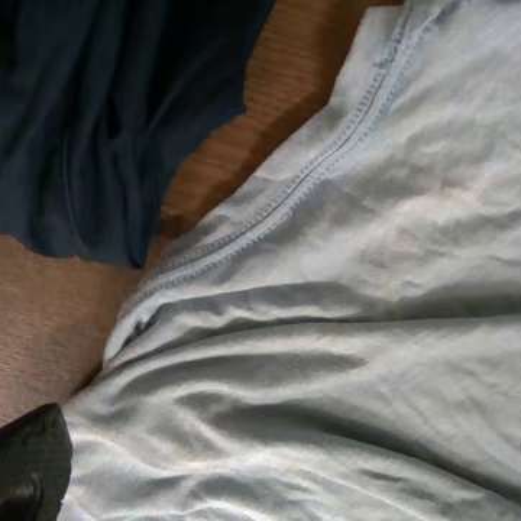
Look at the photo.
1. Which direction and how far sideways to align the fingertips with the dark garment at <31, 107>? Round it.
Around 8 cm to the left.
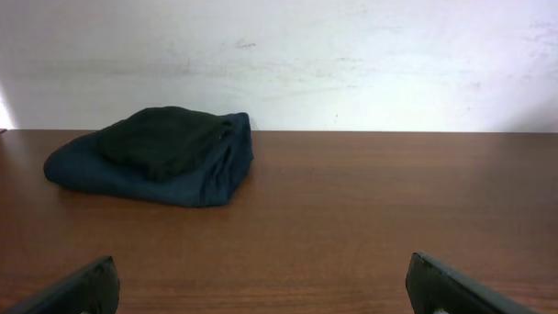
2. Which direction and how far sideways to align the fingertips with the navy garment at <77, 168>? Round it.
Around 26 cm to the left.
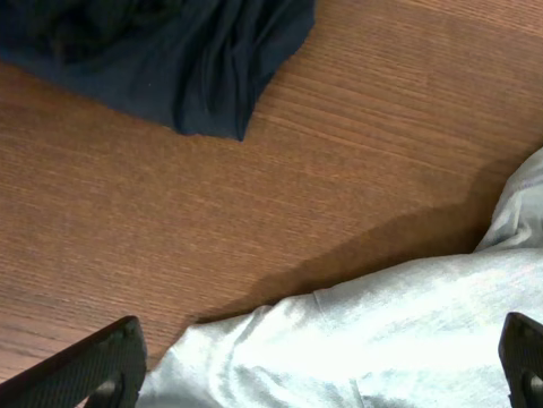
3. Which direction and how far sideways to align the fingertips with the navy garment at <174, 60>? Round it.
Around 8 cm to the left.
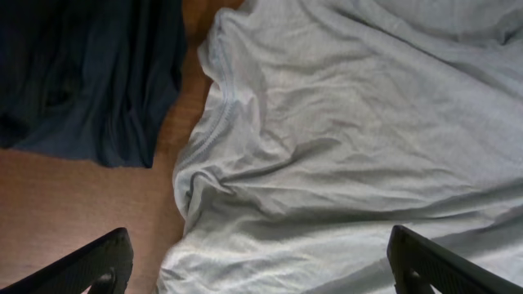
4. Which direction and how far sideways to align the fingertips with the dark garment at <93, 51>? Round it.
Around 11 cm to the left.
